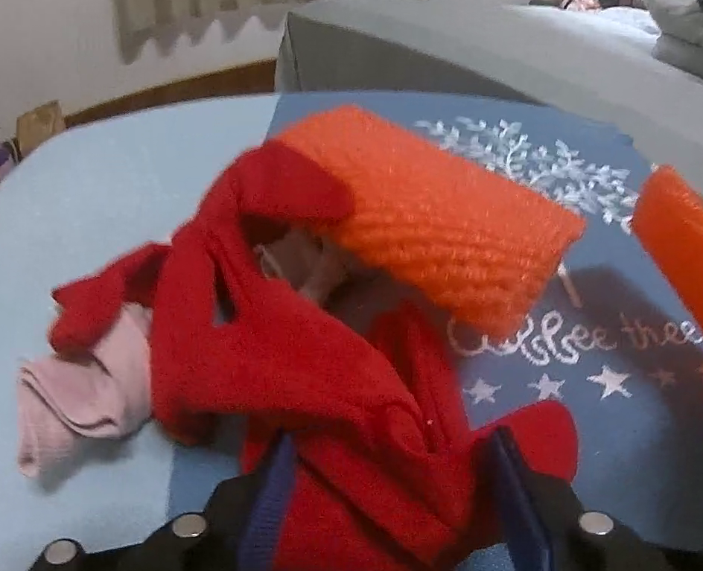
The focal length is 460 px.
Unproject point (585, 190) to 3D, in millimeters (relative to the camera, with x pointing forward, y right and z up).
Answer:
(278, 158, 68)

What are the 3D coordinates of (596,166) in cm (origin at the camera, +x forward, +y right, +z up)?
(31.0, 18.8, 9.6)

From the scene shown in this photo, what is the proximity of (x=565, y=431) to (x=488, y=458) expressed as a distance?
1.53 inches

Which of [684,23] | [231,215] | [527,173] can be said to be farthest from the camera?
[684,23]

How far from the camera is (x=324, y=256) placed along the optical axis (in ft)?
0.62

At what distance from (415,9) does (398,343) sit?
4.578 feet

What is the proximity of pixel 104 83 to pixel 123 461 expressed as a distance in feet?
6.68

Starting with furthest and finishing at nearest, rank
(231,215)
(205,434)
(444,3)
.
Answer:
(444,3)
(231,215)
(205,434)

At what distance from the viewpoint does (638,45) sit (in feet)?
4.36

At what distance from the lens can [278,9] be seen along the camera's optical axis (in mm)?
1785

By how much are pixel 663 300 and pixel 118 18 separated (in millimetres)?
2053

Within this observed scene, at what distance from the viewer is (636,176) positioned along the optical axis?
30.4 centimetres

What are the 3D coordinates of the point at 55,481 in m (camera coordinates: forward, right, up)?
(0.132, -0.112, -0.069)

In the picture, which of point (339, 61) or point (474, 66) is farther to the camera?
point (339, 61)

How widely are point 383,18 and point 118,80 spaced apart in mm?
1260

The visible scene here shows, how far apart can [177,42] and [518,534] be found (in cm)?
211.8

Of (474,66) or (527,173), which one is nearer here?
(527,173)

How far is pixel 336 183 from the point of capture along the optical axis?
6.59 inches

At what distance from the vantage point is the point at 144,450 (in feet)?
0.47

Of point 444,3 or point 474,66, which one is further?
point 444,3

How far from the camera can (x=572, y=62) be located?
81.0 cm

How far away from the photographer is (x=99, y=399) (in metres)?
0.12

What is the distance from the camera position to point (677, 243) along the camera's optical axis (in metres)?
0.14
